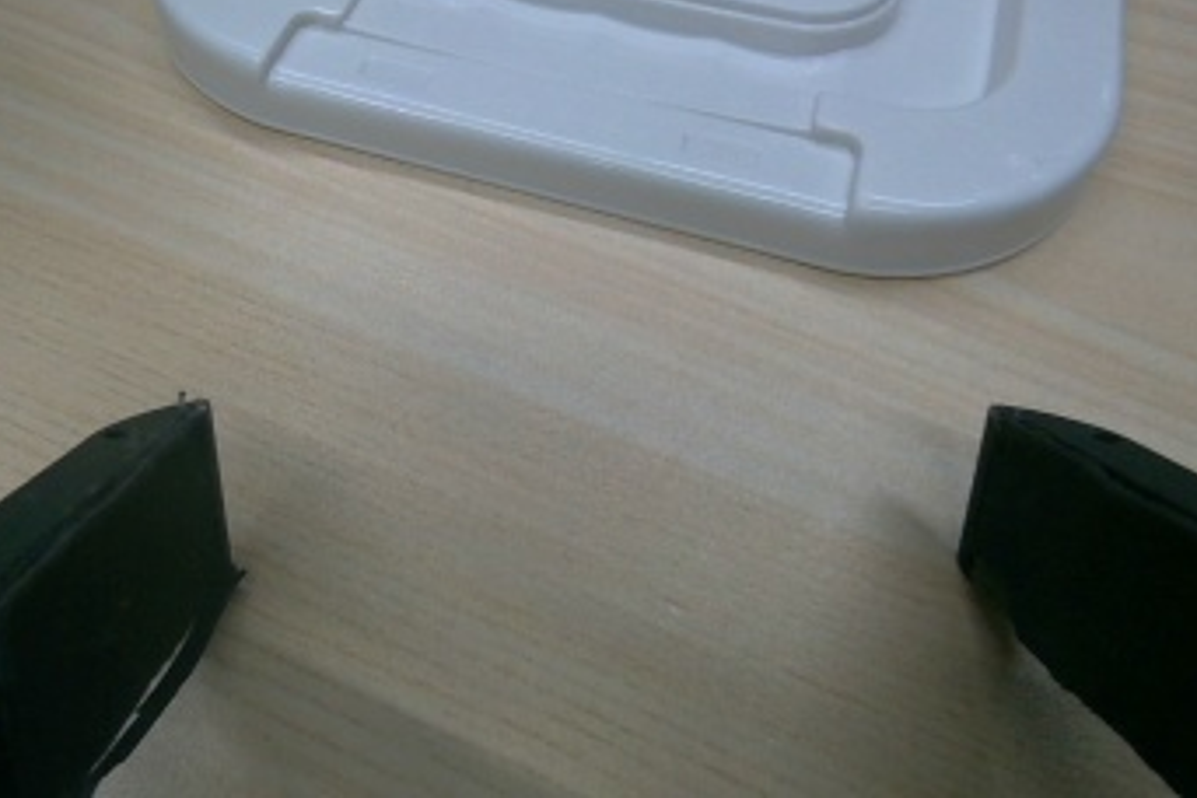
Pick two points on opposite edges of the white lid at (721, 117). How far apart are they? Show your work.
Physical span ≈ 13.7 cm
Edge pixels: (250, 117), (1114, 117)
Span in the image = 1114 - 250 = 864 px
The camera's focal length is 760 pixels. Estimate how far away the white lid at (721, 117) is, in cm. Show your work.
Distance from the camera = focal length · physical span / span in the image = 760 · 13.7 / 864 = 12.1 cm
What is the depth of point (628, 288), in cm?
11.6
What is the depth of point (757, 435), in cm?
10.4
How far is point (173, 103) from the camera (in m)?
0.134
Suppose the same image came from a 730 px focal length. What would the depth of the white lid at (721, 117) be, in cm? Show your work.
Distance from the camera = focal length · physical span / span in the image = 730 · 13.7 / 864 = 11.6 cm
